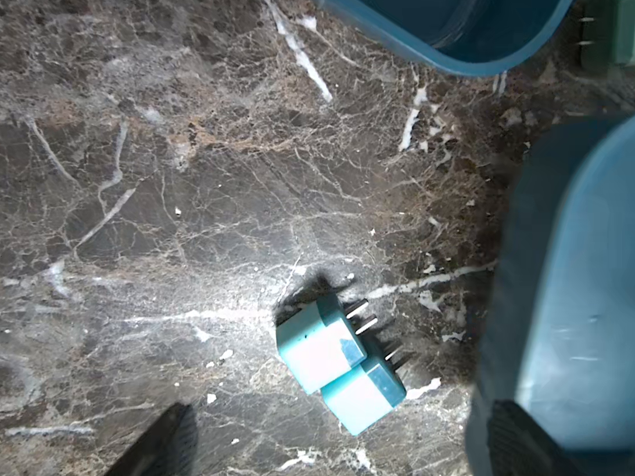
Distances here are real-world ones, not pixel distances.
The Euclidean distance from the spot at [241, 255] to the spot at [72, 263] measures 9.2 centimeters.
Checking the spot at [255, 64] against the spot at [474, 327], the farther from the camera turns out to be the spot at [474, 327].
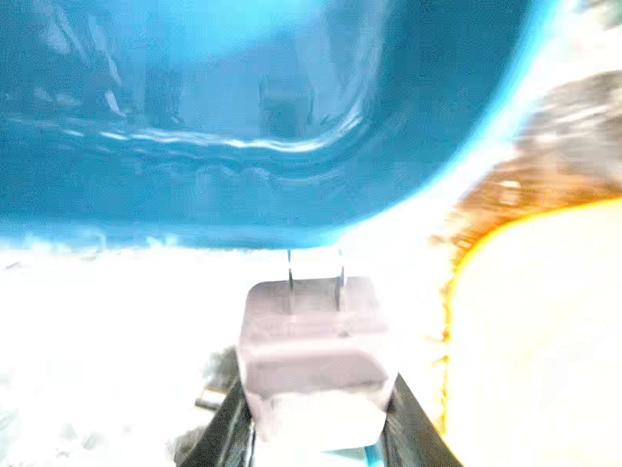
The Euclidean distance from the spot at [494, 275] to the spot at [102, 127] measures 20.3 centimeters.
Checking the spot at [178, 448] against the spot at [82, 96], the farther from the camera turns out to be the spot at [178, 448].
